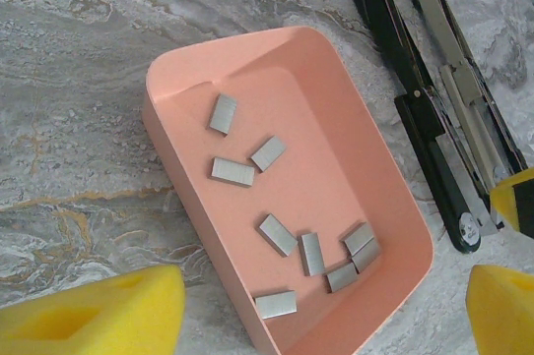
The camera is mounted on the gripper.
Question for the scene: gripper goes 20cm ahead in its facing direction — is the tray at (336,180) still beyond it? no
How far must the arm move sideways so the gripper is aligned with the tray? right: 0.9cm
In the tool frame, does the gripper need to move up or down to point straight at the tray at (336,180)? down
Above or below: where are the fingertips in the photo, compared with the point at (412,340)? above
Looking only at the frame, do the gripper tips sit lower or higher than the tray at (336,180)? lower
